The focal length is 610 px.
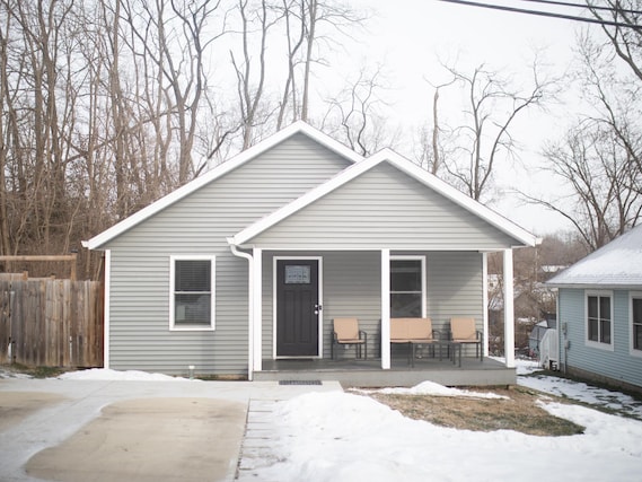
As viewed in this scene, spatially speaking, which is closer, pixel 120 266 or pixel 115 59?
pixel 120 266

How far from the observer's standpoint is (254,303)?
1100cm

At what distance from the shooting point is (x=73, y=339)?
487 inches

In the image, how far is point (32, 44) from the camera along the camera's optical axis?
1947 cm

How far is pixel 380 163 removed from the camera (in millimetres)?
11260

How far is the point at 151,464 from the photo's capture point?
5803 millimetres

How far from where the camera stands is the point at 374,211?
36.7 ft

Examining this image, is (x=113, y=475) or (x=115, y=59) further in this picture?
(x=115, y=59)

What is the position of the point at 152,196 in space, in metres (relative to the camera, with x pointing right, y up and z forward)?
(-5.88, 1.54, 21.25)

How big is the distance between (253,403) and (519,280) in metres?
29.6

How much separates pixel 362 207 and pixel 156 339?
4974 millimetres

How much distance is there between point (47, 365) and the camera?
40.4 ft

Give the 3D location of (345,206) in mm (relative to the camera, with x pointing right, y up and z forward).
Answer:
(455, 641, 11160)

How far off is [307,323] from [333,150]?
372 centimetres

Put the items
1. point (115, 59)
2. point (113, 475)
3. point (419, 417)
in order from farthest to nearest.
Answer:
point (115, 59) > point (419, 417) > point (113, 475)

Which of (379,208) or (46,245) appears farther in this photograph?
(46,245)

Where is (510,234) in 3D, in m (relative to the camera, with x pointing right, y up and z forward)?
(3.47, 0.12, 11.17)

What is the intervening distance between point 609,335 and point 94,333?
12499 millimetres

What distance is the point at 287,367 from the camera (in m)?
11.5

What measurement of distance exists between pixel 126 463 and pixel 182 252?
6.94 m

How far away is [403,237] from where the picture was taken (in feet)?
36.8

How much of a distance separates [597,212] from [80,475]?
1219 inches

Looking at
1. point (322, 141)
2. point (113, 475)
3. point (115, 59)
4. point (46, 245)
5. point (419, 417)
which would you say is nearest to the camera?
point (113, 475)
